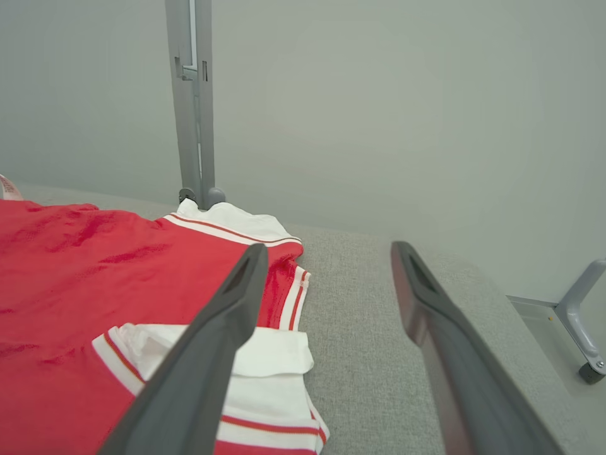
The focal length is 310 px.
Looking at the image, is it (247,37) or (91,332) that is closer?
(91,332)

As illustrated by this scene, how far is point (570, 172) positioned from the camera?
2.024 ft

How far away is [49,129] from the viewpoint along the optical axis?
2.181ft

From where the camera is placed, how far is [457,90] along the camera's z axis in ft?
1.837

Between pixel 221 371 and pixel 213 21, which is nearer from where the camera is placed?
pixel 221 371

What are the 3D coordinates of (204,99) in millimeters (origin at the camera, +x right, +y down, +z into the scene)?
(-193, -251, 615)

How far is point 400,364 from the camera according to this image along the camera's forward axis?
0.841 feet

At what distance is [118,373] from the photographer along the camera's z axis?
7.71 inches

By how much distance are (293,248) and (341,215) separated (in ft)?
1.349

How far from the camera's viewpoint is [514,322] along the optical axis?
33.4 cm

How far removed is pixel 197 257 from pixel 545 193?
28.60 inches

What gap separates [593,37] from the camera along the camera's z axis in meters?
0.486

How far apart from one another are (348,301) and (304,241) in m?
0.107

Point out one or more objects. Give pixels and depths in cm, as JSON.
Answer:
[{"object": "sleeve", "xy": [254, 354], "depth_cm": 22.7}, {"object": "grey metal post", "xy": [194, 102], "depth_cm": 61.9}, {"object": "frame leg", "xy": [574, 318], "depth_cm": 77.8}]

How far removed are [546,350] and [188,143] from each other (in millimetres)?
1002

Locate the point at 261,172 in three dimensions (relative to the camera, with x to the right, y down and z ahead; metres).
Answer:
(-0.093, -0.121, 0.693)

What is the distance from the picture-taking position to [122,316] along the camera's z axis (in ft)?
0.791

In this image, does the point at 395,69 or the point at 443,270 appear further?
the point at 395,69
